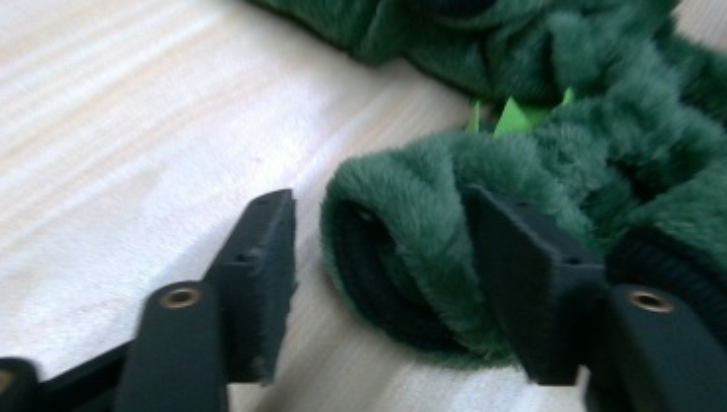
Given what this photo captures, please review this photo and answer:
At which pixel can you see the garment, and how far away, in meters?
(444, 227), 0.091 meters

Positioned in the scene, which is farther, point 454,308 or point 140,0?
point 140,0

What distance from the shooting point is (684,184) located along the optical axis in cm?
10.3

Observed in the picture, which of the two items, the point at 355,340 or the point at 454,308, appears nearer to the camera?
the point at 454,308

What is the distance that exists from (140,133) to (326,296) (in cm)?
7.2

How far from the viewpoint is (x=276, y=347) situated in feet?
0.259

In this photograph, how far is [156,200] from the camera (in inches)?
4.57

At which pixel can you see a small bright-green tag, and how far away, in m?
(511, 115), 0.121 m

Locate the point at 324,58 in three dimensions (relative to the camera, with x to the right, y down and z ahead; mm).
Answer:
(-14, -52, 149)

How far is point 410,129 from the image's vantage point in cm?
14.4

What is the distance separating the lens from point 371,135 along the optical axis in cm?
14.0

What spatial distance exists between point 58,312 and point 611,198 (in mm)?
141

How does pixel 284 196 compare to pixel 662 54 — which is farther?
pixel 662 54

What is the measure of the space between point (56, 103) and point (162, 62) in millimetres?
33

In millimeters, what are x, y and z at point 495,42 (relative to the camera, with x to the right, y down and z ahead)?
(39, -49, 127)

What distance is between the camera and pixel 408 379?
4.39 inches

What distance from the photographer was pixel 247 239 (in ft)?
0.255

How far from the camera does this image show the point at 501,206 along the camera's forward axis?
85 millimetres

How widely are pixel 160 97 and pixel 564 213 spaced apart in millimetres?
118
